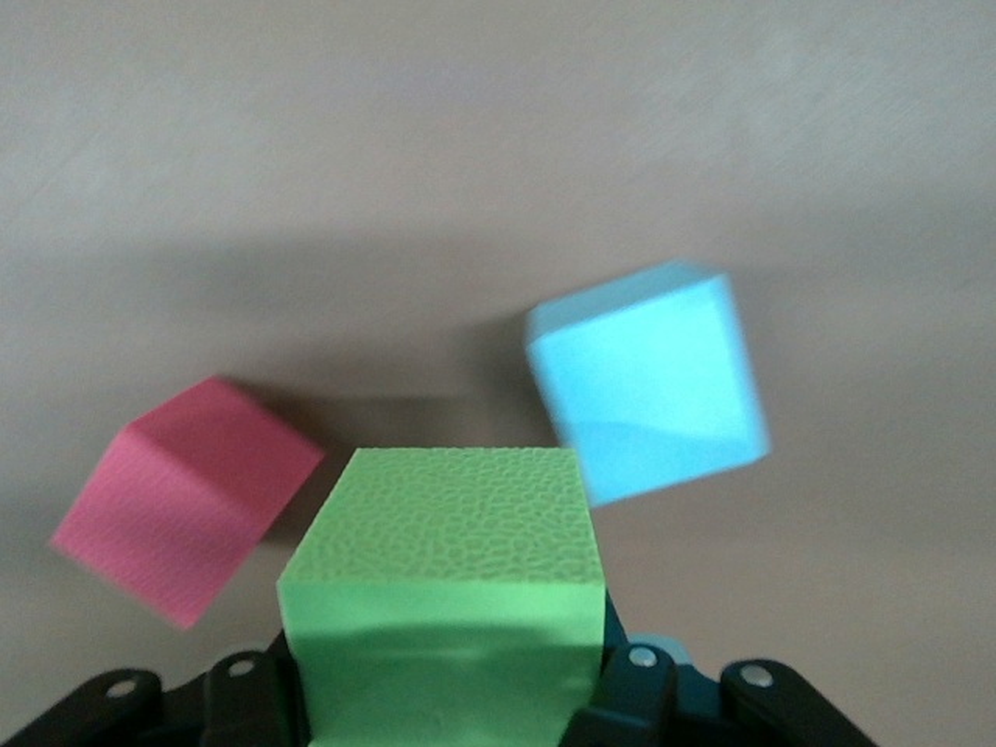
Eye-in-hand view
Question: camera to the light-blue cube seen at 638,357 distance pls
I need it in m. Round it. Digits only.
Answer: 0.18

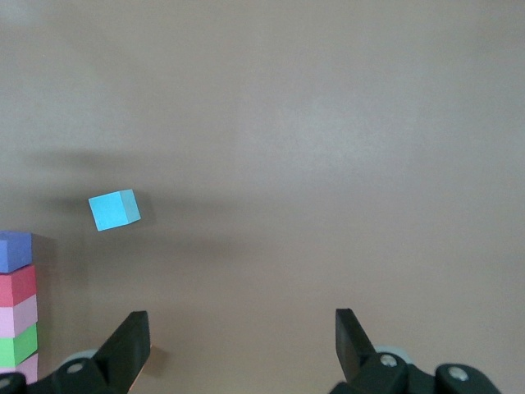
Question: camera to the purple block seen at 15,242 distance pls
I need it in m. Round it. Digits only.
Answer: 0.60

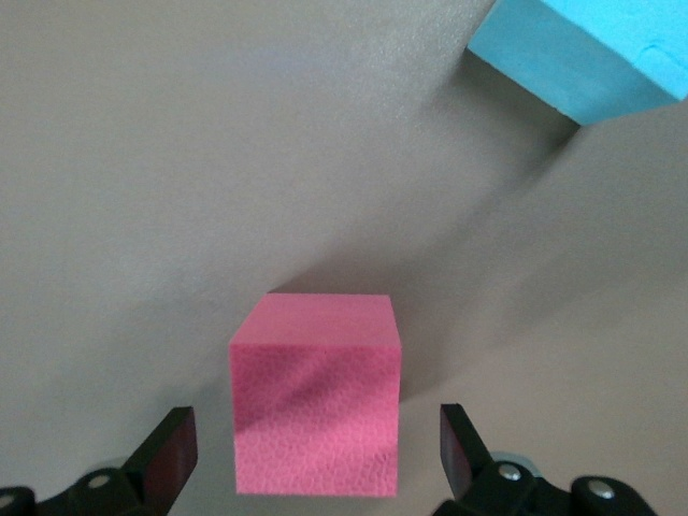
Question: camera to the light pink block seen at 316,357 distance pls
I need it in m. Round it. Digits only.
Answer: 0.14

